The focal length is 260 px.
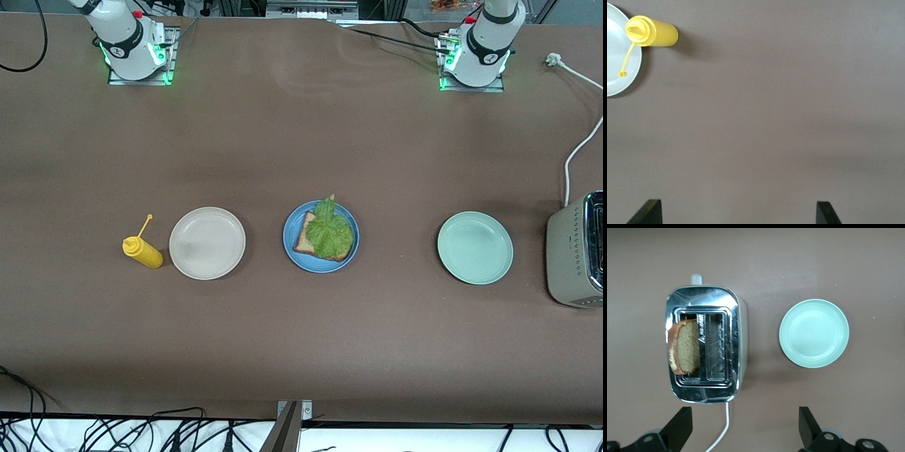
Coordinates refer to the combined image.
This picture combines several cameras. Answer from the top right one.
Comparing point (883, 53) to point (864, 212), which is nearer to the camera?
point (883, 53)

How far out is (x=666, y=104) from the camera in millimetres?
588

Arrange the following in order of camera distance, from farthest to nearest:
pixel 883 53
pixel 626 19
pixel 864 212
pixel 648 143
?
pixel 864 212 → pixel 648 143 → pixel 883 53 → pixel 626 19

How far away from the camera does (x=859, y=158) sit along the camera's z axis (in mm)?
617

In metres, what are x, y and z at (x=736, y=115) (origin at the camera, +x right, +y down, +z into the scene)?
(-0.044, 0.008, 0.593)

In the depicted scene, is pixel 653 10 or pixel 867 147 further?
pixel 867 147

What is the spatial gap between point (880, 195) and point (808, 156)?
0.209 metres

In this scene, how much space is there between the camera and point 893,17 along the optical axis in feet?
1.785

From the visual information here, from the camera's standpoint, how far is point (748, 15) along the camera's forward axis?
54.1 centimetres

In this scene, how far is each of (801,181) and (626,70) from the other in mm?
467

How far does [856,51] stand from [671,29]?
38.1cm

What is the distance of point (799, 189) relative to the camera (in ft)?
2.088

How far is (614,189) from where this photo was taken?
637mm

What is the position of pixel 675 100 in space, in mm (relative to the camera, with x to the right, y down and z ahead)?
(-178, -25, 585)

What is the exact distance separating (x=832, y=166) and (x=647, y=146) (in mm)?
435

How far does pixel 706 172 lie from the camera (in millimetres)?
627

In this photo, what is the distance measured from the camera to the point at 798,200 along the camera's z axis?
64.3cm
